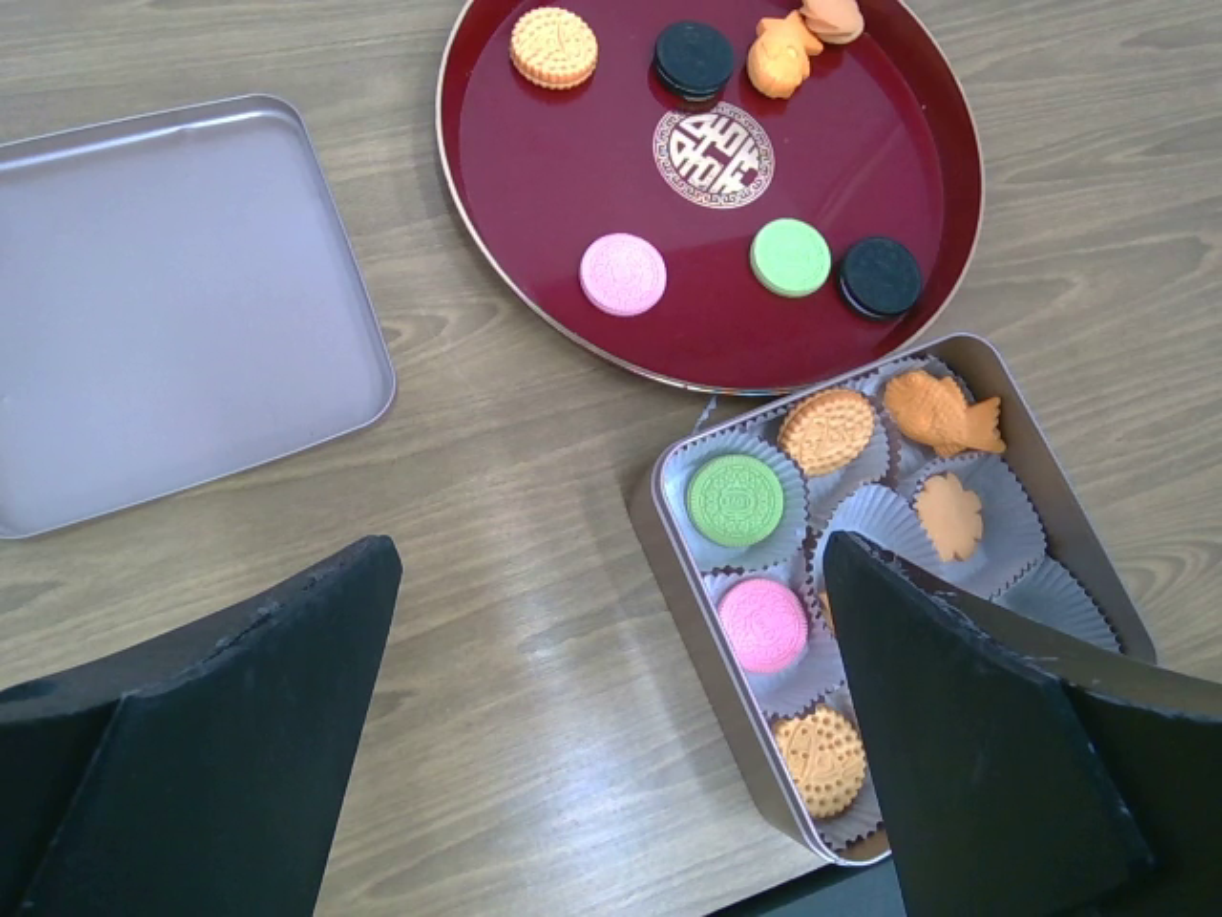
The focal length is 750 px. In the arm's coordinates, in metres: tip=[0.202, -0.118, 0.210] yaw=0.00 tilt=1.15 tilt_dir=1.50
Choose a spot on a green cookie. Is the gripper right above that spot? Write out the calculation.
Green cookie: at (736, 501)
Where the gripper would land: (547, 617)
Offset right in the image ≈ 0.086 m
Offset up in the image ≈ 0.052 m
Image right, in the arm's axes = (cos(yaw), sin(yaw)) = (cos(0.00), sin(0.00)) = (1.000, 0.000)
Image up, in the arm's axes = (-sin(yaw), cos(yaw)) = (0.000, 1.000)
Move = offset right · image right + offset up · image up = 0.086 · (1.000, 0.000) + 0.052 · (0.000, 1.000) = (0.086, 0.052) m
Target = tip + move = (0.202, -0.118) + (0.086, 0.052) = (0.288, -0.066) m
Distance to move = √(0.086² + 0.052²) = 0.100 m
Lined up (within 0.02 m)? 0.100 ≥ 0.02, so no
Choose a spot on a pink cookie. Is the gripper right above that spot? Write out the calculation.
Pink cookie: at (760, 616)
Where the gripper would land: (547, 617)
Offset right in the image ≈ 0.097 m
Offset up in the image ≈ 0.000 m
Image right, in the arm's axes = (cos(yaw), sin(yaw)) = (cos(0.00), sin(0.00)) = (1.000, 0.000)
Image up, in the arm's axes = (-sin(yaw), cos(yaw)) = (0.000, 1.000)
Move = offset right · image right + offset up · image up = 0.097 · (1.000, 0.000) + 0.000 · (0.000, 1.000) = (0.097, 0.000) m
Target = tip + move = (0.202, -0.118) + (0.097, 0.000) = (0.299, -0.118) m
Distance to move = √(0.097² + 0.000²) = 0.097 m
Lined up (within 0.02 m)? 0.097 ≥ 0.02, so no
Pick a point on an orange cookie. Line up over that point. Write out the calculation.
Orange cookie: at (554, 46)
Where the gripper would land: (547, 617)
Offset right in the image ≈ -0.002 m
Offset up in the image ≈ 0.299 m
Image right, in the arm's axes = (cos(yaw), sin(yaw)) = (cos(0.00), sin(0.00)) = (1.000, 0.000)
Image up, in the arm's axes = (-sin(yaw), cos(yaw)) = (0.000, 1.000)
Move = offset right · image right + offset up · image up = -0.002 · (1.000, 0.000) + 0.299 · (0.000, 1.000) = (-0.002, 0.299) m
Target = tip + move = (0.202, -0.118) + (-0.002, 0.299) = (0.200, 0.181) m
Distance to move = √((-0.002)² + 0.299²) = 0.299 m
Lined up before moving (within 0.02 m)? 0.299 ≥ 0.02, so no
